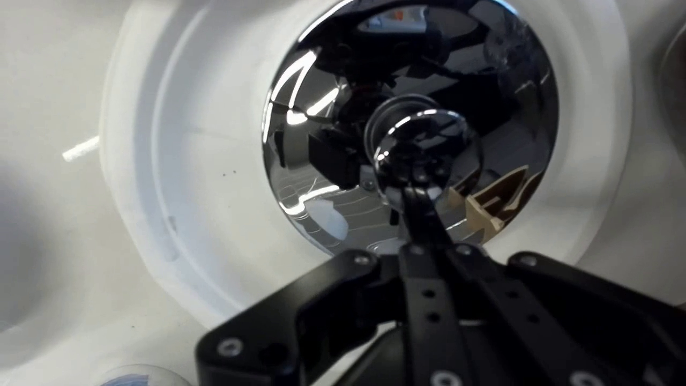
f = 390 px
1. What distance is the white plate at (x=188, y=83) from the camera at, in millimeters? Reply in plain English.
Measured from the camera, the white plate at (x=188, y=83) is 155 mm away.
